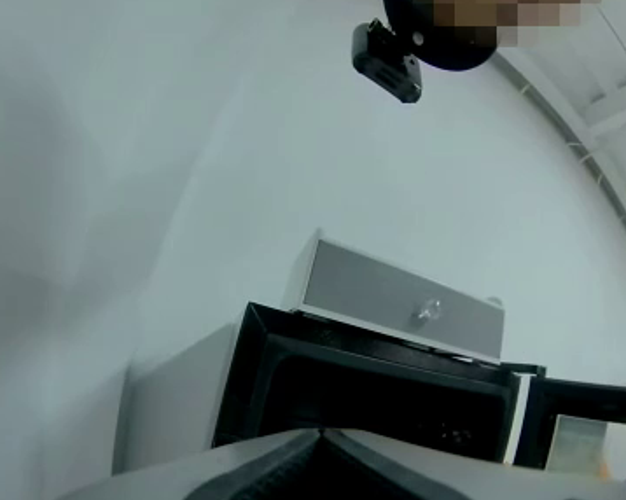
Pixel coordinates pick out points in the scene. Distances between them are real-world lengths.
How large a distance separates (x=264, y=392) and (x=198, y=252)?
15.54 inches

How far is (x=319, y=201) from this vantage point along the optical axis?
625 millimetres

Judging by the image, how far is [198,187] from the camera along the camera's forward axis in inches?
20.77

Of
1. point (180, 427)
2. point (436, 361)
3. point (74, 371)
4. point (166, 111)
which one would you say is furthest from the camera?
point (166, 111)

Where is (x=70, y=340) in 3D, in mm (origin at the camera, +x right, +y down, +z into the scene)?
(-413, 136, 337)

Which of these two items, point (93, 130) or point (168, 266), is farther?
point (168, 266)

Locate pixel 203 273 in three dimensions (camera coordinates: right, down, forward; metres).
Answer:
(-0.221, 0.044, 0.510)

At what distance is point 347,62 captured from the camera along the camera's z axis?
74.5 cm

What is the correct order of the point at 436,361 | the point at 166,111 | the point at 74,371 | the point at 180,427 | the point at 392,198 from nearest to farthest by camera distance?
1. the point at 436,361
2. the point at 74,371
3. the point at 180,427
4. the point at 166,111
5. the point at 392,198

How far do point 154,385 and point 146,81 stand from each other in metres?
0.599

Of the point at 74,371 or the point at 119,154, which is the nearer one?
the point at 74,371

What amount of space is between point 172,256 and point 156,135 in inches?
9.45

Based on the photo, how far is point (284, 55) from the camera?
0.673m

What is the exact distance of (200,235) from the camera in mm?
518

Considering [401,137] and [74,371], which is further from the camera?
[401,137]

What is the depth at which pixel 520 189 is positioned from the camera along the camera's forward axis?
93.7cm

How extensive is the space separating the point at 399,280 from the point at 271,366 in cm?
13.8

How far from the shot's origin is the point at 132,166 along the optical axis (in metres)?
0.438

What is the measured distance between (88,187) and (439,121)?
0.987m

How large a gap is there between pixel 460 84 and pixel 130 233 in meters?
1.225

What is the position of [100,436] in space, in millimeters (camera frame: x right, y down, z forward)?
(-377, 308, 313)

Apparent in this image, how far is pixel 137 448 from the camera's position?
1.176 ft

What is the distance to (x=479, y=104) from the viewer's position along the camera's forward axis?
946 millimetres
